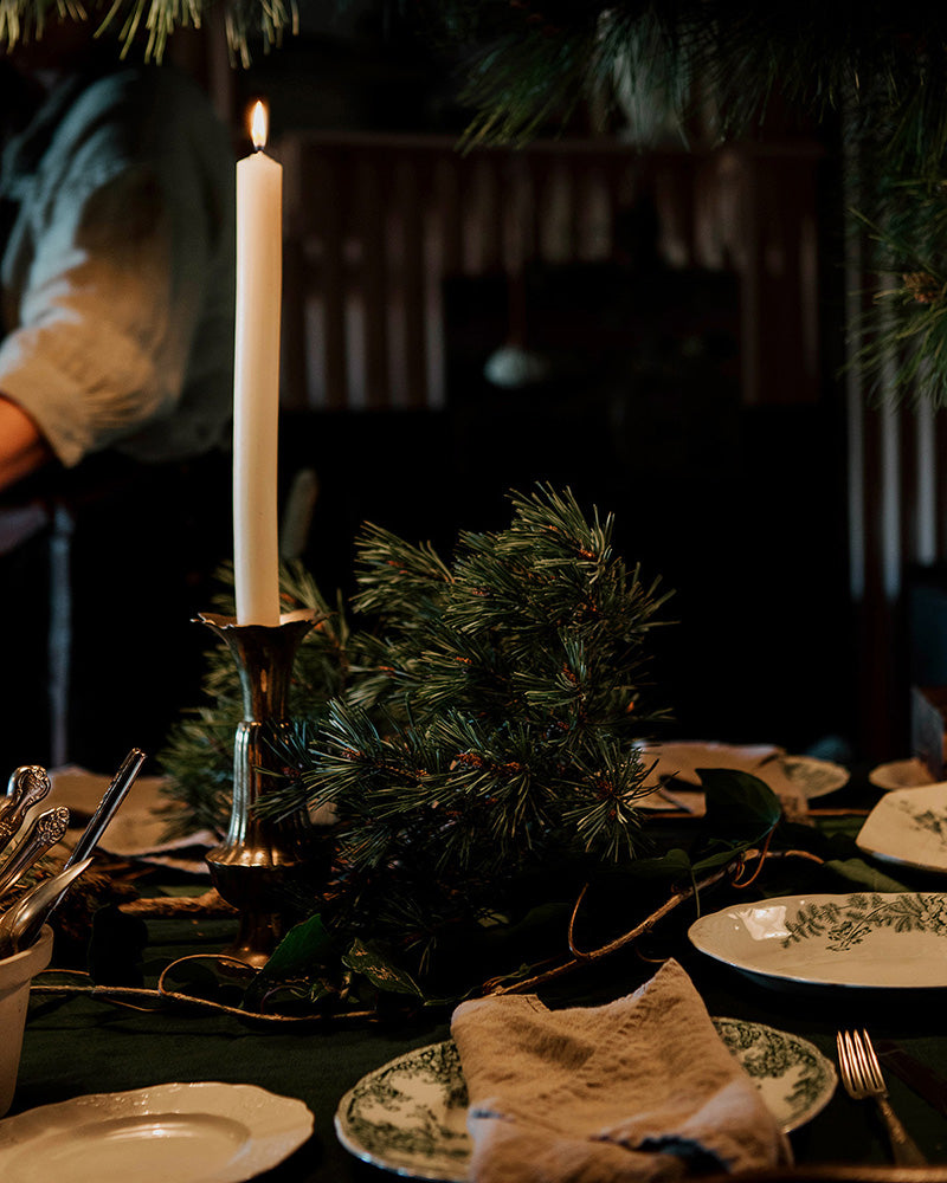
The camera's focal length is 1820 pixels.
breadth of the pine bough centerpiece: 0.290 m.
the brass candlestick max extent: 0.182 m.
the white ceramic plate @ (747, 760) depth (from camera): 1.372 m.
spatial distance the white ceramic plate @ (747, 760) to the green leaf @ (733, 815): 0.307 m.
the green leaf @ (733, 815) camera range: 1.070 m.
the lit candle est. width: 0.023 m.
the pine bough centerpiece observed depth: 1.010 m.
